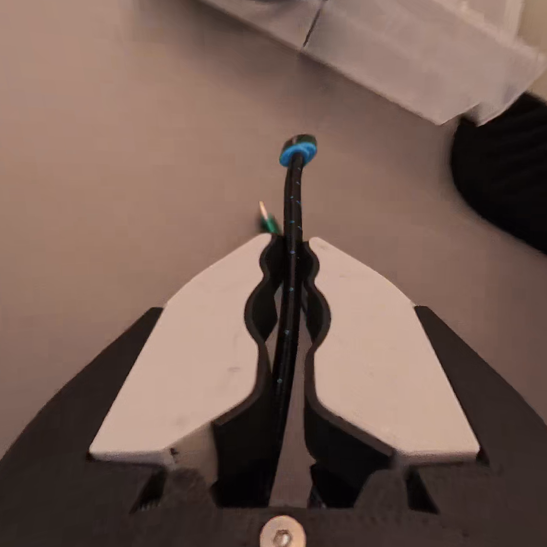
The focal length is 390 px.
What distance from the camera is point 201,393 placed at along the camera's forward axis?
0.075 m

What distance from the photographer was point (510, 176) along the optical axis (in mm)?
313

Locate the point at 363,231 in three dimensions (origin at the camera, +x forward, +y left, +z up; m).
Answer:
(0.294, -0.070, 0.032)

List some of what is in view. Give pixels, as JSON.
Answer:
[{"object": "clear bin", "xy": [394, 28]}, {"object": "black HDMI cable", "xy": [292, 205]}]

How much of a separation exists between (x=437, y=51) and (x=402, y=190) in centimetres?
9.8

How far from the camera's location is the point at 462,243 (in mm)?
314

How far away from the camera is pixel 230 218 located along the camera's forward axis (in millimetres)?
270

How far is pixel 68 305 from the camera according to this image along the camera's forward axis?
23.9 centimetres

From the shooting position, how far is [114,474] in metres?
0.063

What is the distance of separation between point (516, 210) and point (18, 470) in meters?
0.353

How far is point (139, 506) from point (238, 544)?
1.8 centimetres

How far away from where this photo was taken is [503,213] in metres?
0.311

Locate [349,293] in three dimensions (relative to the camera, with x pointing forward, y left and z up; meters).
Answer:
(0.098, -0.020, -0.005)

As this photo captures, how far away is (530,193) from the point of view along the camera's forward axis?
1.036 feet
